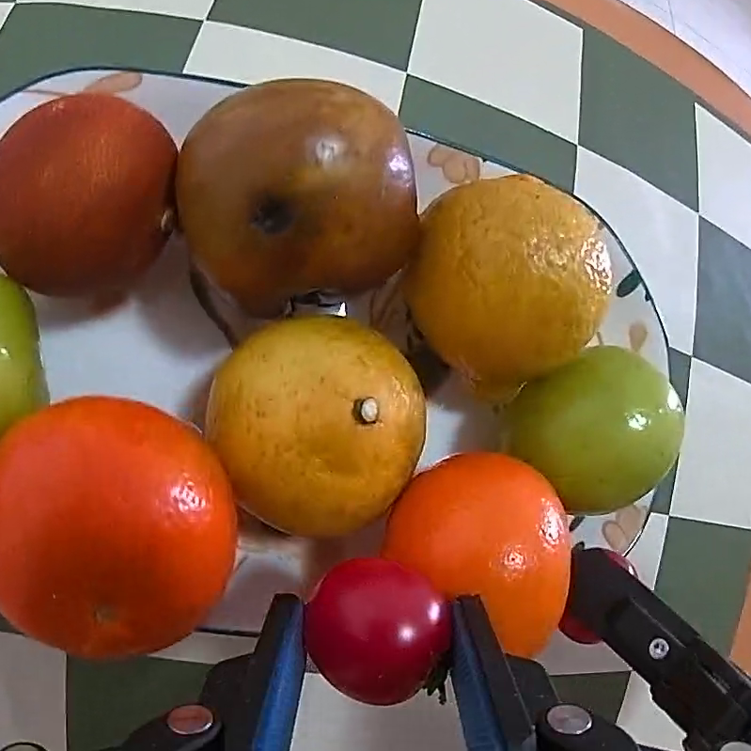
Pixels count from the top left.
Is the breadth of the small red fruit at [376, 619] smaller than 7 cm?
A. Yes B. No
A. Yes
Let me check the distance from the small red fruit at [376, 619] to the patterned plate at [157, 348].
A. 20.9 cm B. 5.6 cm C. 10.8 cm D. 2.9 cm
C. 10.8 cm
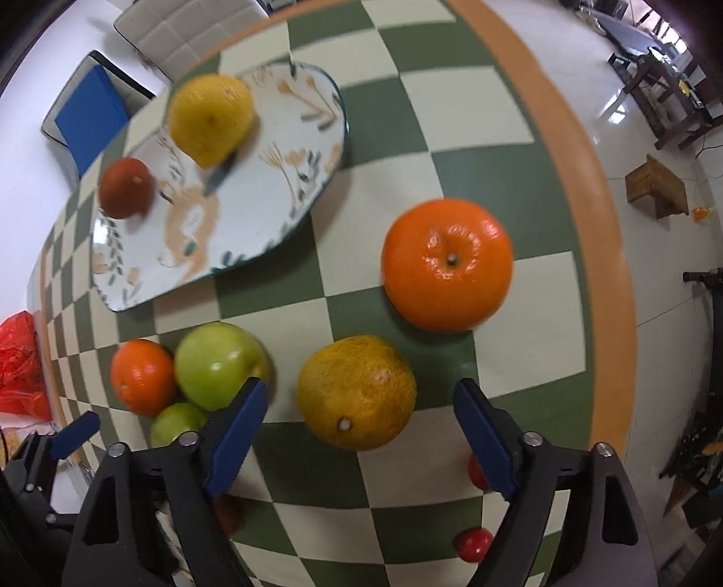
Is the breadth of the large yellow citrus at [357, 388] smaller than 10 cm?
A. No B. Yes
B. Yes
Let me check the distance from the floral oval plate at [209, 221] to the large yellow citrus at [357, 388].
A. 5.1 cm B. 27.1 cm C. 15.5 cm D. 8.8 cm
C. 15.5 cm
